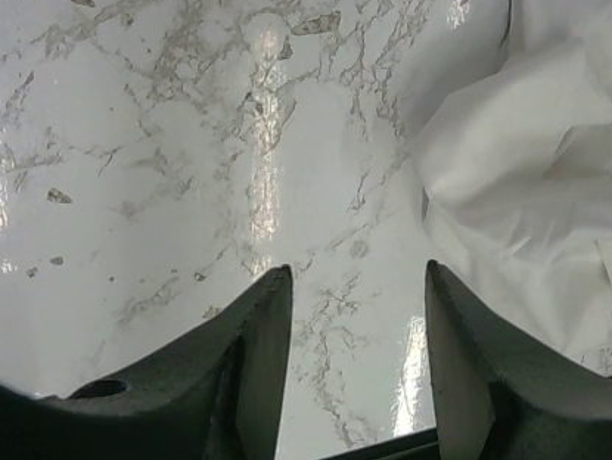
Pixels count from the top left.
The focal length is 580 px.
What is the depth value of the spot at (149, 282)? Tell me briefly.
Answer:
Depth: 31.4 centimeters.
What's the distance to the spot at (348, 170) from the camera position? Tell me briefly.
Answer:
Approximately 32.5 centimeters.
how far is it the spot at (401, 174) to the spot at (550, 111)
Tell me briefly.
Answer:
The distance is about 9.1 centimeters.
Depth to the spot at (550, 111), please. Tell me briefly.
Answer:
29.8 centimeters or so.
